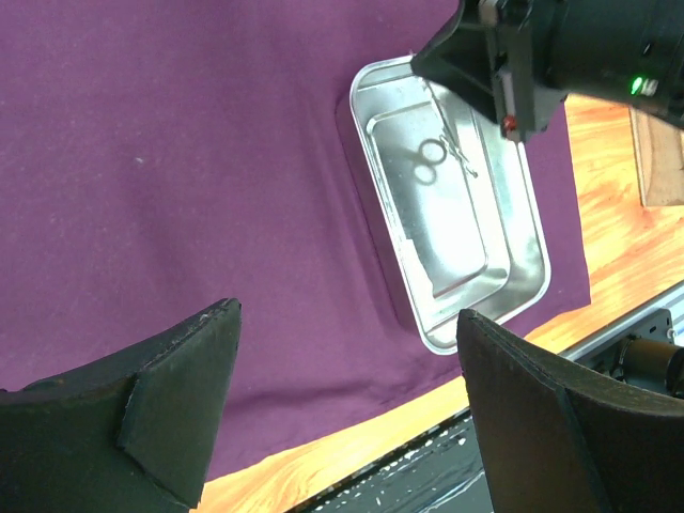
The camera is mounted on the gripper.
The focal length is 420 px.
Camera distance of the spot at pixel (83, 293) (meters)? 0.272 m
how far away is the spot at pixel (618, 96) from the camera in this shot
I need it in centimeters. 17.0 cm
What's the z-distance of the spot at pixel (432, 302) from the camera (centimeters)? 39.1 cm
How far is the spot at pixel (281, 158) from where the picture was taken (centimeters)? 32.4 cm
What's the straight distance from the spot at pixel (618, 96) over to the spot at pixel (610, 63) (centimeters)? 1.6 cm
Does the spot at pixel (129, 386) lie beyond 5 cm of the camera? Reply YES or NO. YES
